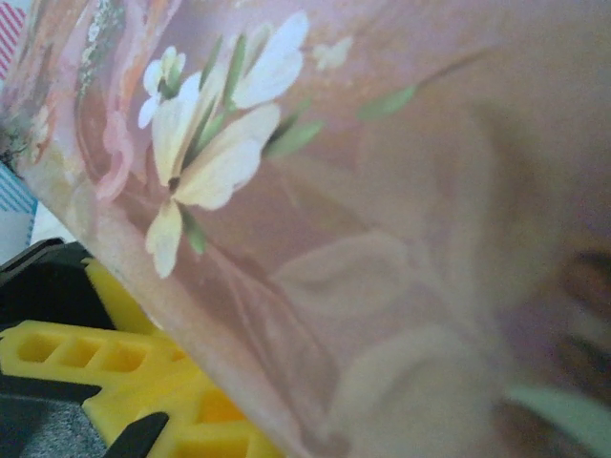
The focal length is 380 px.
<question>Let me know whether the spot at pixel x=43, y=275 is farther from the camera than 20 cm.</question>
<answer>No</answer>
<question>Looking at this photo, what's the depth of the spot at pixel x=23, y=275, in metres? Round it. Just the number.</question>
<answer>0.13</answer>
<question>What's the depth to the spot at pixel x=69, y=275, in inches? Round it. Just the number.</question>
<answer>5</answer>
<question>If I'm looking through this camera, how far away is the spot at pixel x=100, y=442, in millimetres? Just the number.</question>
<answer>74</answer>
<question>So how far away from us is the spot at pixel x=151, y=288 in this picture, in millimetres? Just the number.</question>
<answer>77</answer>
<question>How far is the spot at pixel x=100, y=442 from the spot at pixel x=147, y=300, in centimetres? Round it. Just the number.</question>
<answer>3</answer>
